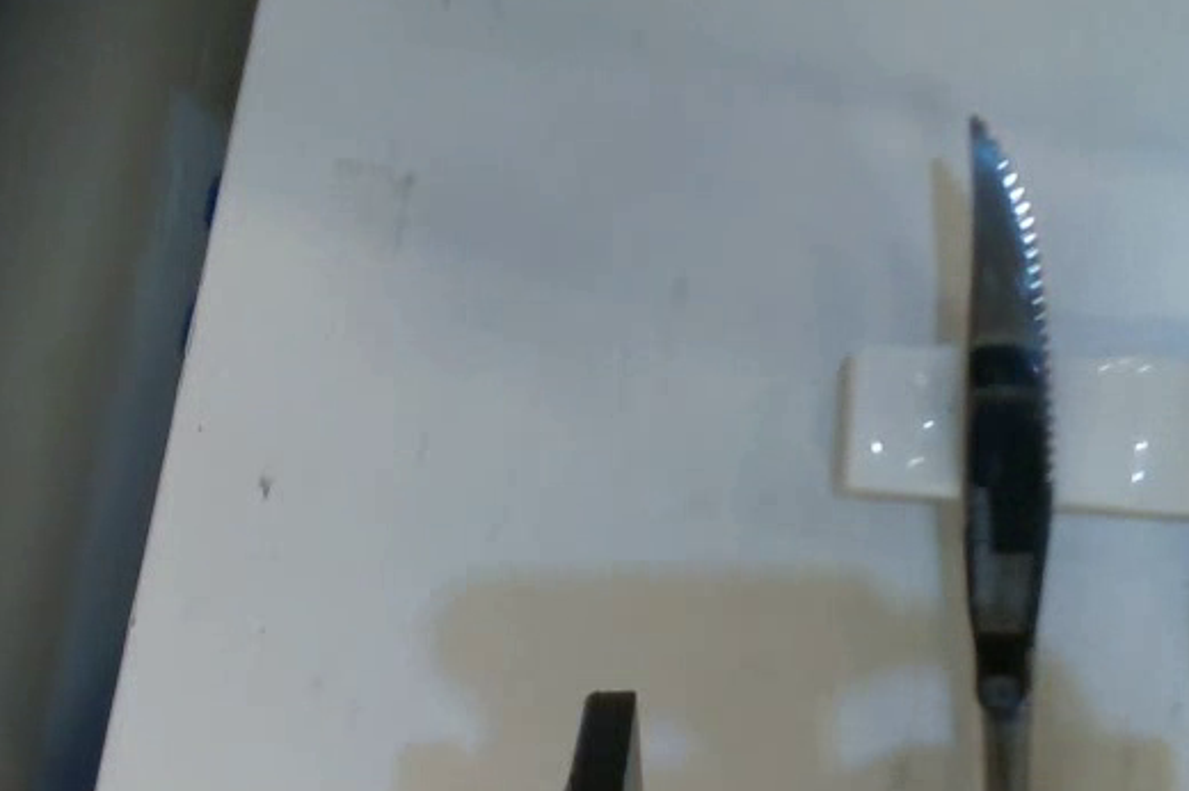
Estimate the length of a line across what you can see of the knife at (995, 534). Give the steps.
Actual span ≈ 1.6 cm
Edges: (963, 534), (1048, 534)
Span in the image = 1048 - 963 = 85 px
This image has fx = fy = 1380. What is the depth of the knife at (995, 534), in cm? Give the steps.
Distance from the camera = focal length × actual span / span in the image = 1380 × 1.6 / 85 = 26.0 cm
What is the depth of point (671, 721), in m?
0.30
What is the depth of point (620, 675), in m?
0.30
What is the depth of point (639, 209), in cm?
30.7
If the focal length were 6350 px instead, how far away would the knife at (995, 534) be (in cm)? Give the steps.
Distance from the camera = focal length × actual span / span in the image = 6350 × 1.6 / 85 = 119.5 cm
